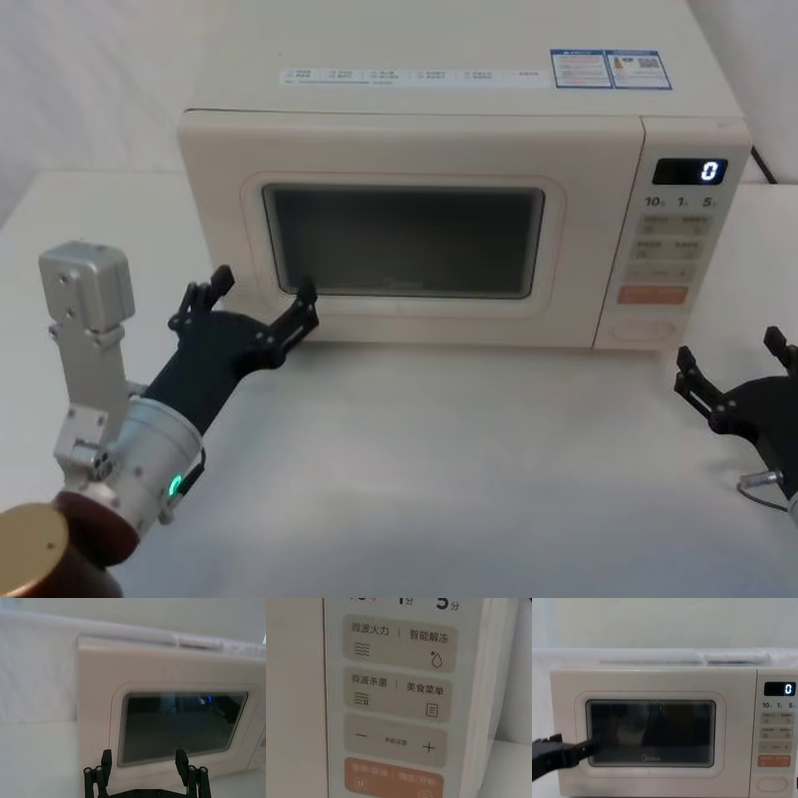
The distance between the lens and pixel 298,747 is 23.7cm.
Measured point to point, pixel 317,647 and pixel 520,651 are 31.3cm apart.
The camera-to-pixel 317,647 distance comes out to 21.3cm.
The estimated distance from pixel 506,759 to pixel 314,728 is 28.0cm.
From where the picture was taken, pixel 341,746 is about 22.7cm away.
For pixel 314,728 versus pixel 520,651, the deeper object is pixel 520,651.
